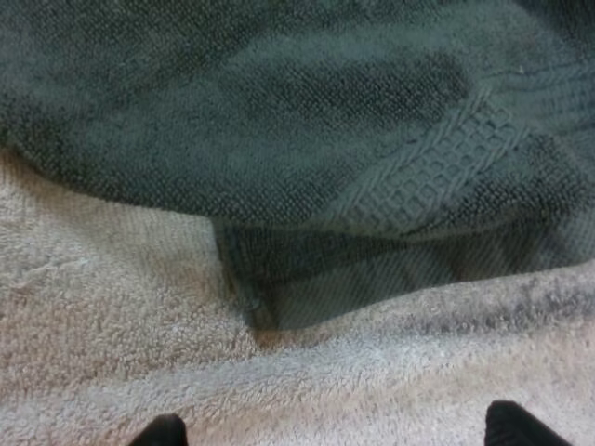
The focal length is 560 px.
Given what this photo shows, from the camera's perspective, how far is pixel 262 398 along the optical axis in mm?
206

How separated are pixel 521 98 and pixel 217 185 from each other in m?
0.116

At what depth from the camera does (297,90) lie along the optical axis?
201mm

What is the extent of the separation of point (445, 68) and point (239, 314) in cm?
11.6

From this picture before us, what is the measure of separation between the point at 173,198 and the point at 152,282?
0.032 meters

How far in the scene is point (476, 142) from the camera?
0.200m

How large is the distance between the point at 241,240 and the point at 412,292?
0.221ft

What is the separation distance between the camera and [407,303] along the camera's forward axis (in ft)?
0.703

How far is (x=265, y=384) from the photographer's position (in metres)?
0.205

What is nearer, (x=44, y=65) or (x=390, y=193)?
(x=390, y=193)

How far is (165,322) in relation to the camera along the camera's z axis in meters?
0.200

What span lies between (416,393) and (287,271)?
0.069m

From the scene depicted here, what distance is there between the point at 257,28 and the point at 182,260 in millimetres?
86

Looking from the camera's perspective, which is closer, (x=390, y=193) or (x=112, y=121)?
(x=390, y=193)

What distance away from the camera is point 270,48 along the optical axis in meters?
0.200

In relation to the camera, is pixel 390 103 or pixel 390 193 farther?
pixel 390 103

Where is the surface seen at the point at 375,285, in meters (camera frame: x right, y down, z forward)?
(0.024, 0.019, 0.210)

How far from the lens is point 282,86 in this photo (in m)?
0.200

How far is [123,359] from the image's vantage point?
197mm

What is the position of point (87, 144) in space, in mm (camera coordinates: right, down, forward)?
(-73, -29, 188)

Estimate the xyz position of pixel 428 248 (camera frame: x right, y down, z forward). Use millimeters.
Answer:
(44, 6, 211)
